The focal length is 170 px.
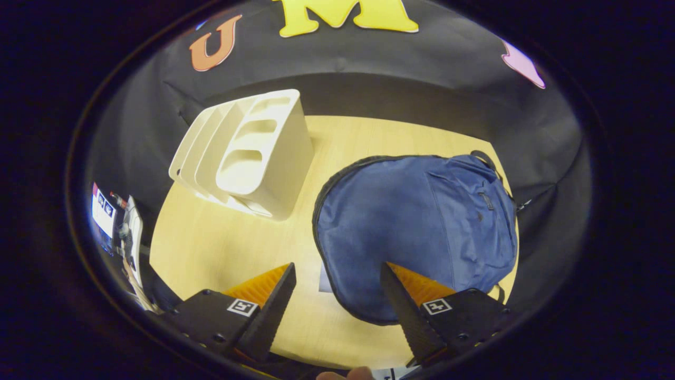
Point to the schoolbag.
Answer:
[416,232]

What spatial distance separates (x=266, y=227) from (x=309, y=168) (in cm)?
19.8

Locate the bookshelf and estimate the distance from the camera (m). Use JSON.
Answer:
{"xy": [253, 153], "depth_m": 0.278}

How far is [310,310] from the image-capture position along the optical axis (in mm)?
296

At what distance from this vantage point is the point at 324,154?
44.8cm

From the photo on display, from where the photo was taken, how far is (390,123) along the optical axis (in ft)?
1.56

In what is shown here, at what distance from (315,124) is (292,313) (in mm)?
605

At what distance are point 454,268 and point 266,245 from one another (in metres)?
0.39

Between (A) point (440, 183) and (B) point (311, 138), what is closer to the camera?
(A) point (440, 183)

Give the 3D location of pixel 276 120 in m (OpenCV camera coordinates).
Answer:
(-0.102, -0.176, 0.265)

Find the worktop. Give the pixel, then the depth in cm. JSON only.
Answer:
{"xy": [210, 248], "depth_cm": 37.5}

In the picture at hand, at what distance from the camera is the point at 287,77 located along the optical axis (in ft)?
1.19

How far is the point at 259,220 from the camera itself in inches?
15.32

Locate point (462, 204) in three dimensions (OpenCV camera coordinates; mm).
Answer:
(255, -4, 274)

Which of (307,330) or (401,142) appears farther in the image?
(401,142)

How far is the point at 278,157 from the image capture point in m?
0.26

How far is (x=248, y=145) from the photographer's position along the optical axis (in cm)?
26.7

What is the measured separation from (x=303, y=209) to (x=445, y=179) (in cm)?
31.5

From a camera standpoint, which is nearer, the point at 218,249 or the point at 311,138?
the point at 218,249

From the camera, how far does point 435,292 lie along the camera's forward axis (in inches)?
3.43
